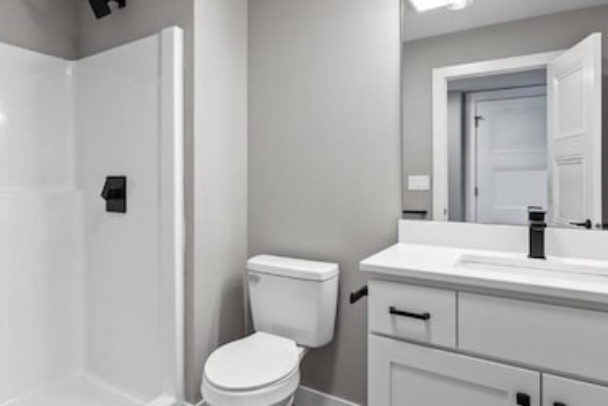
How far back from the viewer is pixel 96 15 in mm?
2021

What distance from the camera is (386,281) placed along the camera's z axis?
4.84 ft

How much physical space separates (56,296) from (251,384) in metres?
1.24

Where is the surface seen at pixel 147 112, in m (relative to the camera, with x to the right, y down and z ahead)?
(-0.77, -0.44, 1.91)

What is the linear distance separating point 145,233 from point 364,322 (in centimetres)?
111

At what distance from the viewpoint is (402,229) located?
1.94 m

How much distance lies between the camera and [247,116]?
2.24 metres

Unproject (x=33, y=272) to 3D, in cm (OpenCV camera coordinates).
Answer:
(-139, 36, 194)

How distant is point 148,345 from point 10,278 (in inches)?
29.8

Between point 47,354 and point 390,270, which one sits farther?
point 47,354

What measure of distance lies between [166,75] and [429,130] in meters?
1.18

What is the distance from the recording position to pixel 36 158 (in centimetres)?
198

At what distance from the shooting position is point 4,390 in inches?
72.3

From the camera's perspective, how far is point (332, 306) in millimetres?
2003

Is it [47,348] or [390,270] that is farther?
[47,348]

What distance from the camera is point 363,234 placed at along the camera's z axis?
2032mm

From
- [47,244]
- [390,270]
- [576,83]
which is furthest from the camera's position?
[47,244]

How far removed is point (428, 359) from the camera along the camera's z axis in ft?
4.65

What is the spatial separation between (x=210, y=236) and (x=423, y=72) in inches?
47.0

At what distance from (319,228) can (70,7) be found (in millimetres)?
1873

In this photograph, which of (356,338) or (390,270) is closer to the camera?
(390,270)

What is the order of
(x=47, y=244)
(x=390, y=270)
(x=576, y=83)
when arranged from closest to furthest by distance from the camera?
(x=390, y=270) → (x=576, y=83) → (x=47, y=244)

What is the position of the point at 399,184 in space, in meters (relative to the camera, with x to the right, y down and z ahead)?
(0.39, -0.09, 1.96)
